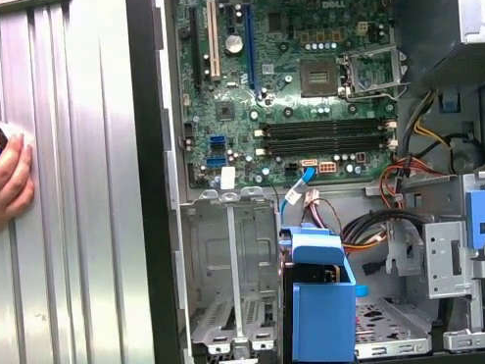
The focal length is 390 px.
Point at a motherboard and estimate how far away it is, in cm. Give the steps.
Pixel: (290, 65)
Edge pixels: (181, 85), (400, 75)
Size in the image = sqrt((400 - 181)**2 + (85 - 75)**2) = 219 px
Real size ~ 24.6 cm
Depth = focal length * real size / size in the image = 390 * 24.6 / 219 = 43.8 cm
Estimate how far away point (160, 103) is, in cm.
28.6
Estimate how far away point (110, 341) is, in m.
0.46
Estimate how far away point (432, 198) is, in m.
0.37
